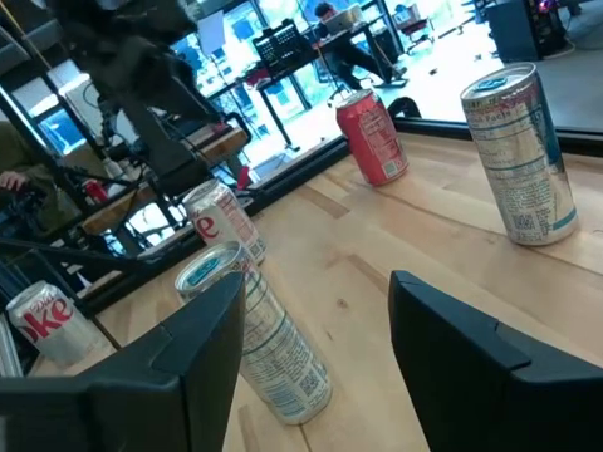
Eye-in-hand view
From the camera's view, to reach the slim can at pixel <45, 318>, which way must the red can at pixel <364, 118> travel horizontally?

left

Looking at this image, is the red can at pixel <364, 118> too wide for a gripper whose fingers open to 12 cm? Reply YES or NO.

NO

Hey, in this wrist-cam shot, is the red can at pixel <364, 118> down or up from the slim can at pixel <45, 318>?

up

